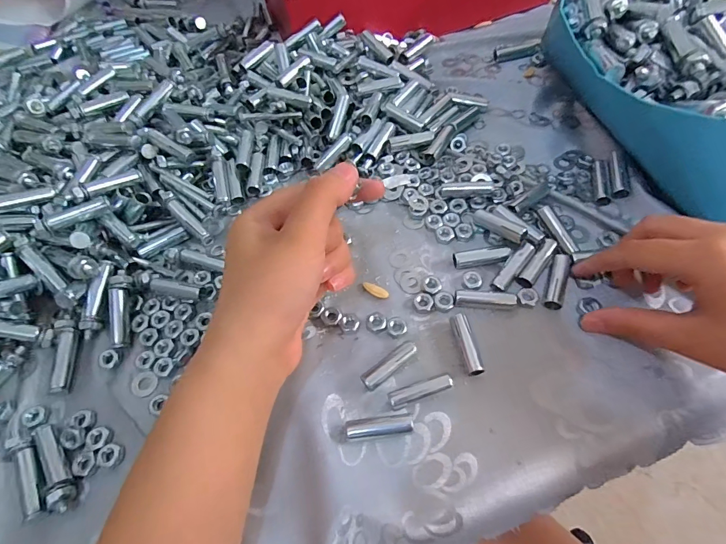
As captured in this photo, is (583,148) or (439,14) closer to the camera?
(583,148)

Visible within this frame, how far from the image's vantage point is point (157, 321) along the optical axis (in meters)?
0.283

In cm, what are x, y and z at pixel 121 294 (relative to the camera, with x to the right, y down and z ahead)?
(-17.2, 1.6, 28.2)

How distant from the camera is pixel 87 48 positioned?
477mm

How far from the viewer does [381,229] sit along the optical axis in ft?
1.025

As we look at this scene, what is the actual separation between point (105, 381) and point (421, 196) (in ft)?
0.859

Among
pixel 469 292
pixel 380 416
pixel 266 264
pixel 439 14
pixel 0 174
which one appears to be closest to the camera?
pixel 266 264

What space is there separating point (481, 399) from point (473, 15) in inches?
16.49

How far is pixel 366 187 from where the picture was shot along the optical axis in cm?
22.3

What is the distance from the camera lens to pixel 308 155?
346 millimetres

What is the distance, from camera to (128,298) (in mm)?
285

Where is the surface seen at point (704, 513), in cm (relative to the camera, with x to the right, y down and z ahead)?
(70.7, 49.9, 82.3)

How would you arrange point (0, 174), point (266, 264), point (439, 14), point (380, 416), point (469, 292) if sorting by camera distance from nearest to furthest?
point (266, 264) → point (380, 416) → point (469, 292) → point (0, 174) → point (439, 14)

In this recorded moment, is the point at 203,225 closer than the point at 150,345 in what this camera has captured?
No

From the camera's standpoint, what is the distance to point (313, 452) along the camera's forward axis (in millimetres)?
228

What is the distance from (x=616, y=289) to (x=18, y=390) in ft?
1.339

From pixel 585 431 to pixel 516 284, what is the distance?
9.8 centimetres

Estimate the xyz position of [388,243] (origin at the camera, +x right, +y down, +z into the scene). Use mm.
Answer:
(20, -22, 305)

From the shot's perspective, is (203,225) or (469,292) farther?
(203,225)

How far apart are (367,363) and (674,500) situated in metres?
0.971

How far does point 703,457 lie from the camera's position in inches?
33.58

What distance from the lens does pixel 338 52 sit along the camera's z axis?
1.258 ft
